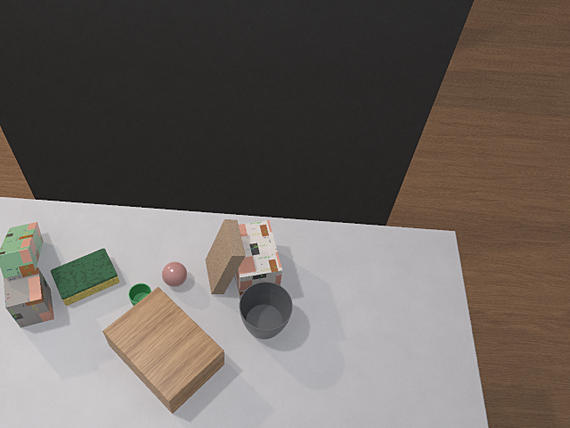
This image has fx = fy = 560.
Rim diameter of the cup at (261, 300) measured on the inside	3 inches
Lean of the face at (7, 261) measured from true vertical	36 deg
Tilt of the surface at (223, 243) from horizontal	72 deg
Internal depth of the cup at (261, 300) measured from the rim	2 inches
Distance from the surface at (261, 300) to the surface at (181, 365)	7 inches
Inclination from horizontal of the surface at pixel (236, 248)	17 deg
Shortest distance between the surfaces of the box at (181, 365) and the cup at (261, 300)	2 inches
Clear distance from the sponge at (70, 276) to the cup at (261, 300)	8 inches
